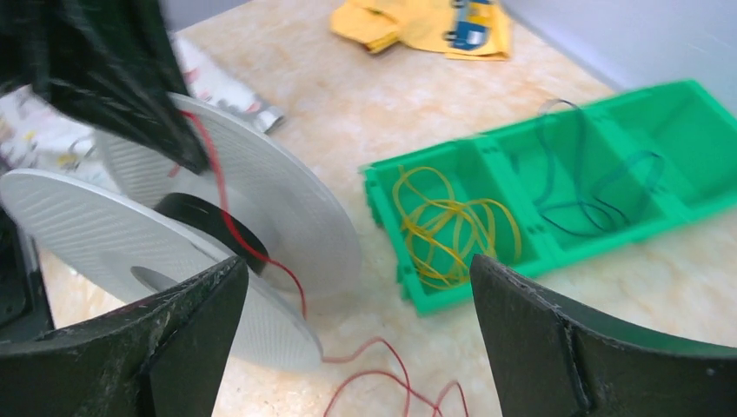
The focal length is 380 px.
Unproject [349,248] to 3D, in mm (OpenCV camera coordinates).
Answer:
(-12, 24, 238)

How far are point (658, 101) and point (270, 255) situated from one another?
1.515ft

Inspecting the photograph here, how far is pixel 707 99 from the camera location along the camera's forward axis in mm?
383

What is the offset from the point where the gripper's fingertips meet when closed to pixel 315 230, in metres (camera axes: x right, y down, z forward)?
(-0.029, -0.008, 0.083)

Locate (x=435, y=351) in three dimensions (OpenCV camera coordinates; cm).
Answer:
(6.3, 13.1, 35.0)

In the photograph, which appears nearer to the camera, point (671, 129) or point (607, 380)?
point (607, 380)

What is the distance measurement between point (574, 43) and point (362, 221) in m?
0.416

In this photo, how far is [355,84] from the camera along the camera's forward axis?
0.520 metres

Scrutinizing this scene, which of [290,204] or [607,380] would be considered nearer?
[607,380]

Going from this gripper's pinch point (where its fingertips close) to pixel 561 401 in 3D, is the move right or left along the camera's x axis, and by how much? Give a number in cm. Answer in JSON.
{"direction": "right", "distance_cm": 4.6}

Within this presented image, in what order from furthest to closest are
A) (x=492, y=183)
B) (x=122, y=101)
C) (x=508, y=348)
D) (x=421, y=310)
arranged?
(x=492, y=183) → (x=421, y=310) → (x=122, y=101) → (x=508, y=348)

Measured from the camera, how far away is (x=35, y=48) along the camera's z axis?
0.159 meters

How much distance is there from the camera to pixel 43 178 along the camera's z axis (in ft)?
0.494

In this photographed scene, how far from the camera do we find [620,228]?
0.367 meters

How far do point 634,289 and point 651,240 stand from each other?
63mm

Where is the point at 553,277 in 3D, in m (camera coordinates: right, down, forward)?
(0.187, 0.067, 0.378)

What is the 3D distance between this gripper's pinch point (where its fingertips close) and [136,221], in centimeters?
9.3

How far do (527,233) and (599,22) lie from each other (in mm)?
371

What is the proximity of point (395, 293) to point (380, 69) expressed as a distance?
0.322m

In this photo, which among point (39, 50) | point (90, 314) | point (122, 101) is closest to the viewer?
point (39, 50)

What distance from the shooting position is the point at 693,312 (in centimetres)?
35.6

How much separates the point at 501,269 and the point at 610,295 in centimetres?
31.9

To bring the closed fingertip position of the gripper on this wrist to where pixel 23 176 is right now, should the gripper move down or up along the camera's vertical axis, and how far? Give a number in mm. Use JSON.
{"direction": "up", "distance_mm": 35}

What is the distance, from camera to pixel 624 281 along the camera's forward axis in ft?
1.225

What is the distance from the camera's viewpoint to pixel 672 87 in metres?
0.410

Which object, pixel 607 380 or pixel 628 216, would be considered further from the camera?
pixel 628 216

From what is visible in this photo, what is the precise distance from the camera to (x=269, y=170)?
20.3 cm
